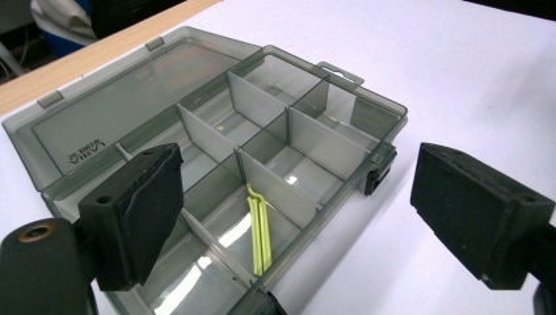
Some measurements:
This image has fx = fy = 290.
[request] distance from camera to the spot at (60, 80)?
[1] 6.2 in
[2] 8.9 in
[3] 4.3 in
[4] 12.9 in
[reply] [4] 12.9 in
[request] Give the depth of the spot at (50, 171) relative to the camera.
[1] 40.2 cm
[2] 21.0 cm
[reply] [2] 21.0 cm
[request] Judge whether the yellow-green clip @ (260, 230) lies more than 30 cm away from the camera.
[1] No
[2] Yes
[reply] [1] No
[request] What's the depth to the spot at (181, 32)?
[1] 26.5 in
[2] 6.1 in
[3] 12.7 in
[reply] [3] 12.7 in
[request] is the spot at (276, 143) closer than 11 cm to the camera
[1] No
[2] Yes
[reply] [1] No
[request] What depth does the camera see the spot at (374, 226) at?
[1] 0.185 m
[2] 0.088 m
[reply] [1] 0.185 m
